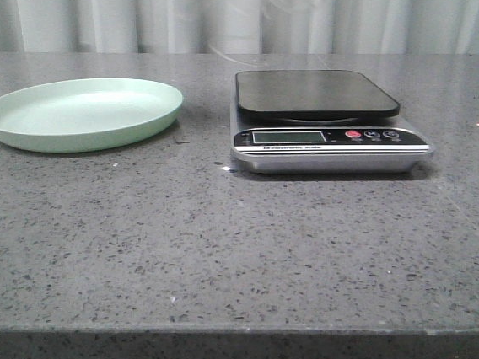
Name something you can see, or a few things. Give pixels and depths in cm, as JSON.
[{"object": "silver black kitchen scale", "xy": [305, 115], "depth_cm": 33.1}, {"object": "white pleated curtain", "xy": [14, 7], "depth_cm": 82.7}]
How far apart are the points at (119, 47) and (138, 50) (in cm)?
5.9
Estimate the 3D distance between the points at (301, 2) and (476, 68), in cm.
34.9
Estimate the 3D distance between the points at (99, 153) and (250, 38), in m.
0.487
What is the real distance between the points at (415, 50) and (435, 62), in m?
0.052
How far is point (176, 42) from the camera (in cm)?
75.7
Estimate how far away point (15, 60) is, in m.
0.842
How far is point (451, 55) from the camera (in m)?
0.797
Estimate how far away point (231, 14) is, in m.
0.756
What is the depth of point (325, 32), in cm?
74.9
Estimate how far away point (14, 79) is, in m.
0.850
